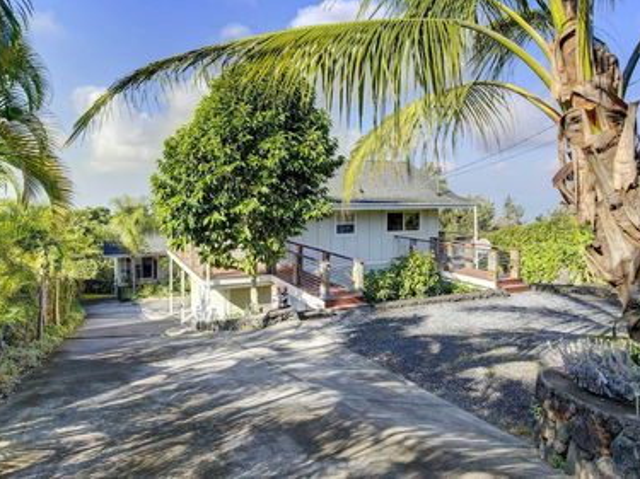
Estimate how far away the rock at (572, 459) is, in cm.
372.5
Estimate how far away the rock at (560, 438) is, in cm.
385.9
